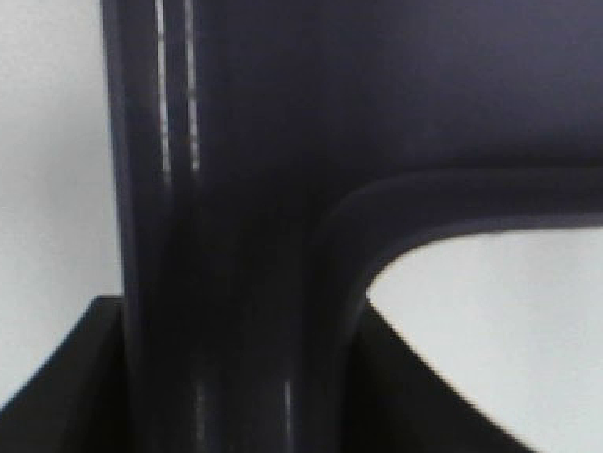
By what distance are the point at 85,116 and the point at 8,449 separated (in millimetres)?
110

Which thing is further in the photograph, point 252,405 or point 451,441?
point 252,405

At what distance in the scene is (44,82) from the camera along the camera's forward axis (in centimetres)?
16.9

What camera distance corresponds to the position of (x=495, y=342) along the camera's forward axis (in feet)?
0.72

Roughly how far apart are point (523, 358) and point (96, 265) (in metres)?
0.12

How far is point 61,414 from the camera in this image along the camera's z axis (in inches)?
3.29

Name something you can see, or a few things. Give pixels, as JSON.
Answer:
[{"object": "handle", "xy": [227, 278]}]

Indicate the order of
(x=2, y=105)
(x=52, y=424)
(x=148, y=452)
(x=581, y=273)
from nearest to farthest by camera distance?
(x=52, y=424), (x=148, y=452), (x=2, y=105), (x=581, y=273)

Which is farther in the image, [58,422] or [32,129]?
[32,129]

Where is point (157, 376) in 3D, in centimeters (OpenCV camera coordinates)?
(-2.2, 2.3, 12.0)

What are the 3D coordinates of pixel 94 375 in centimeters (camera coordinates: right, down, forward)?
(-2.5, 1.8, 9.2)

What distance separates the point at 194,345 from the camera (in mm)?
120

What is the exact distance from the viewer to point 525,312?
21.8 centimetres

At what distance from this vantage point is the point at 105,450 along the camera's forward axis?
0.10m

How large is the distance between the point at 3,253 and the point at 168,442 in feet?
0.27

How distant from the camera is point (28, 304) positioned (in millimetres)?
185

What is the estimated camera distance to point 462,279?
0.21 metres
